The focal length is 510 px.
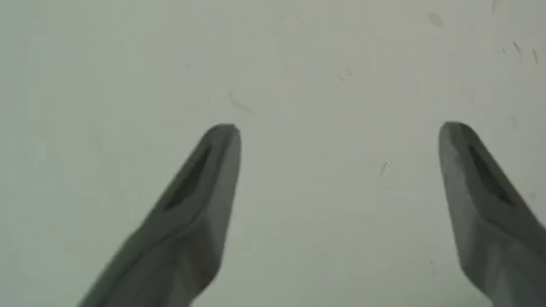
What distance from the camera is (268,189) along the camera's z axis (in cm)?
49.2

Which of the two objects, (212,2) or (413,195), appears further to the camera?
(413,195)

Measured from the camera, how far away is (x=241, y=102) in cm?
45.8

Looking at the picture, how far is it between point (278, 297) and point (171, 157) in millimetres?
183

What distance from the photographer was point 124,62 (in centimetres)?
44.1

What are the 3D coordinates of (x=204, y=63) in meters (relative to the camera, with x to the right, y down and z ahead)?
(-0.059, -0.078, 0.444)

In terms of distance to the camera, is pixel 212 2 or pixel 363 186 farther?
pixel 363 186

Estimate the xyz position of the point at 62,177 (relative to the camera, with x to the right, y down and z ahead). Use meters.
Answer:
(-0.179, 0.018, 0.477)

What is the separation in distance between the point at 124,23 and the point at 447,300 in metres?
0.430

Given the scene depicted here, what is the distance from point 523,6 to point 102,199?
425 millimetres

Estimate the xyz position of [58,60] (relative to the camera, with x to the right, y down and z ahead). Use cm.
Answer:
(-17.5, -7.8, 43.9)

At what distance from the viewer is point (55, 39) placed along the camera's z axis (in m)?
0.433

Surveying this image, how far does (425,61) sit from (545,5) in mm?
131

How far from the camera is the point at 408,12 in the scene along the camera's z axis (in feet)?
1.418

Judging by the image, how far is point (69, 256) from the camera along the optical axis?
1.666 ft

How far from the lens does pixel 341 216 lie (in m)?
0.510

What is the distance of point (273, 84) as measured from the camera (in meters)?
0.453

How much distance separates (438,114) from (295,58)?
0.493ft

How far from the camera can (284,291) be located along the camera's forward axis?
1.773 ft

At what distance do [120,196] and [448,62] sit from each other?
0.322 metres
